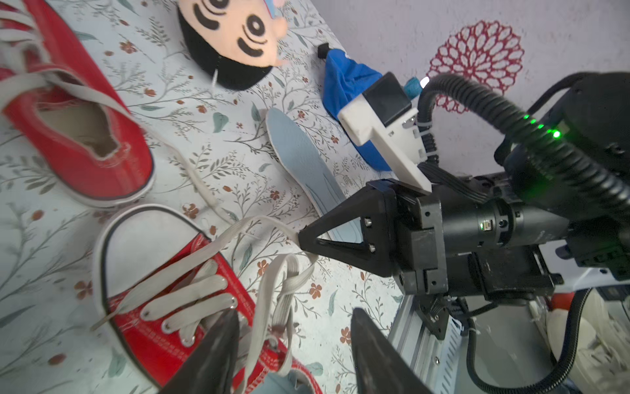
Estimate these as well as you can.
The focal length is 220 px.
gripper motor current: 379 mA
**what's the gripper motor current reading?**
379 mA

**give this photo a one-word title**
lacing

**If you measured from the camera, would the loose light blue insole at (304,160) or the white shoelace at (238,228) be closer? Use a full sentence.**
From the camera's viewpoint, the closer of the loose light blue insole at (304,160) and the white shoelace at (238,228) is the white shoelace.

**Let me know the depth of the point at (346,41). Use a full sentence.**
The point at (346,41) appears at a camera distance of 25.0 inches.

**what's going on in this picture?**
a black robot gripper is holding a pale shoelace over a pair of canvas shoes on a flowery tablecloth, with another robot arm nearby.

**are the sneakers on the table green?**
no, they're red

